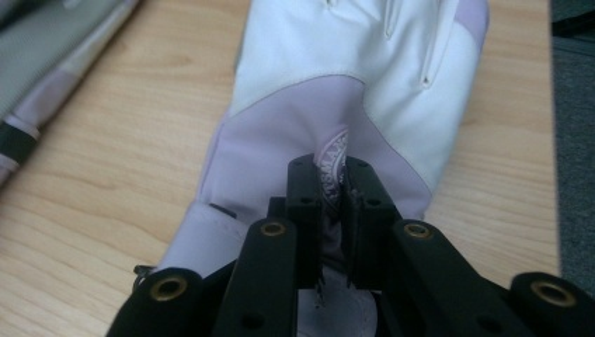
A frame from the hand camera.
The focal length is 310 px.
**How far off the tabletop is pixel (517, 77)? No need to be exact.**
0 centimeters

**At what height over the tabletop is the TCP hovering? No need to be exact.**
5 centimeters

